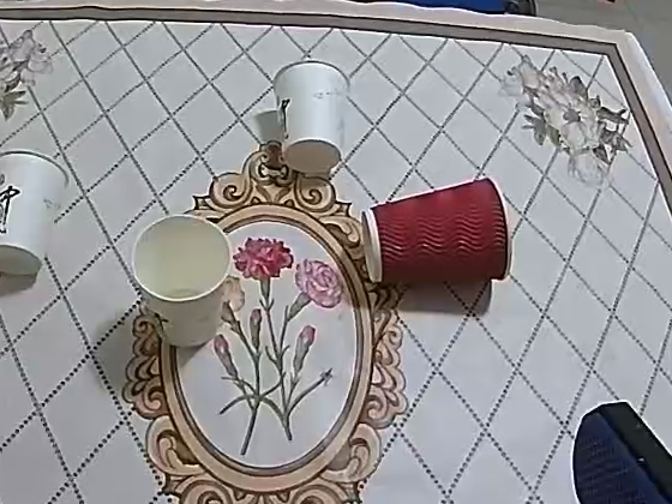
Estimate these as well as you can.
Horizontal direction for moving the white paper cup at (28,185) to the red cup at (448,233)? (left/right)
Right.
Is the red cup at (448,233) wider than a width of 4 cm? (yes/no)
Yes.
